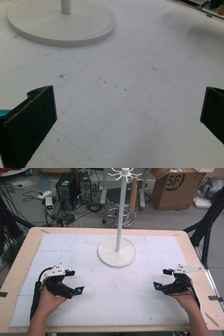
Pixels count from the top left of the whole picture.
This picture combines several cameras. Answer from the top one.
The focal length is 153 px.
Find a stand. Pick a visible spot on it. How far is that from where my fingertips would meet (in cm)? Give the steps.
Where the fingertips would meet: at (126, 94), depth: about 11.4 cm
Stand: at (61, 22), depth: about 28.8 cm
Ahead = object depth - fingertip depth = 28.8 - 11.4 = 17.4 cm
Right of the fingertips: about -10.9 cm
Down from the fingertips: about -12.5 cm
Distance = sqrt(ahead^2 + right^2 + down^2) = sqrt(17.4^2 + (-10.9)^2 + (-12.5)^2) = 24.0 cm
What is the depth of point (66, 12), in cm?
30.7
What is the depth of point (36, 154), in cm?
13.9
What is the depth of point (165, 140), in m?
0.17
